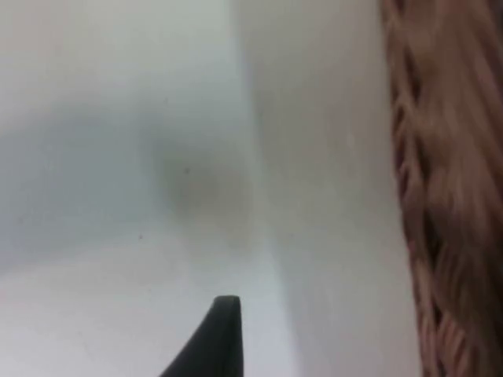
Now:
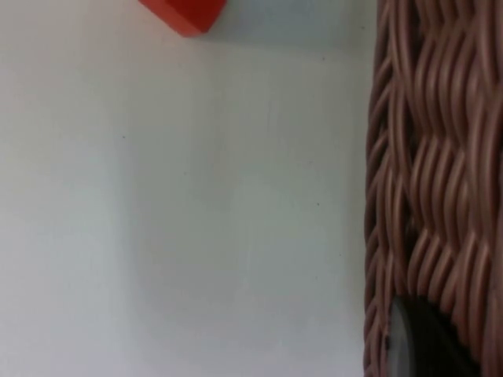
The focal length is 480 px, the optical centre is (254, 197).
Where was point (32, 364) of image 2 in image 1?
out of view
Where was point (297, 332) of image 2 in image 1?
out of view
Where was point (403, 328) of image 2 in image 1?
on the gripper
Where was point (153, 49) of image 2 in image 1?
out of view
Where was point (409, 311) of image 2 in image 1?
on the gripper
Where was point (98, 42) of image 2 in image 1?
out of view
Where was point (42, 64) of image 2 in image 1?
out of view
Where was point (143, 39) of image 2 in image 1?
out of view
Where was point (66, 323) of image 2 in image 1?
out of view
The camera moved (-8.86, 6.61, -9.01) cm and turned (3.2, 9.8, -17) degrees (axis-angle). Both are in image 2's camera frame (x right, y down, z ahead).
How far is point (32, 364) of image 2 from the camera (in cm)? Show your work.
In image 1: out of view, so can't triangulate
Depth ≈ 20.7 cm
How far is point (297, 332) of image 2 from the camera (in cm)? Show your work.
In image 1: out of view, so can't triangulate
Depth ≈ 25.4 cm
